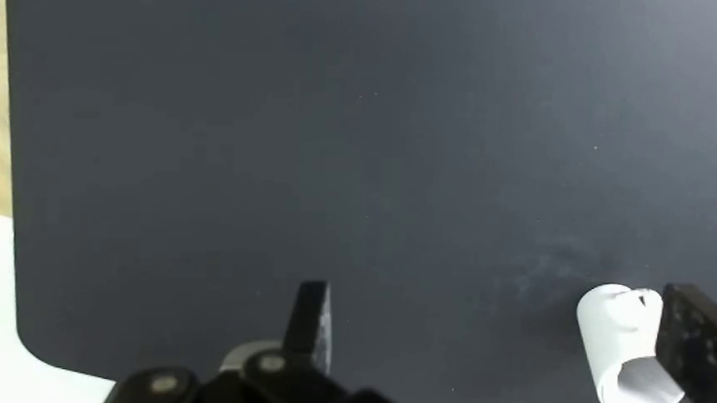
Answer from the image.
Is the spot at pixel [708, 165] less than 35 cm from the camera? No.
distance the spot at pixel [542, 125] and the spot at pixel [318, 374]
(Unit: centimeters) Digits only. 53.4
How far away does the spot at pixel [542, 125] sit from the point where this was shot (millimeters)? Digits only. 599
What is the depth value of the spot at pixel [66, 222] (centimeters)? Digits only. 69.9
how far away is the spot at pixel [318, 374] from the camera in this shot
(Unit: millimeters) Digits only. 111
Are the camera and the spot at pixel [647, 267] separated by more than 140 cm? No.
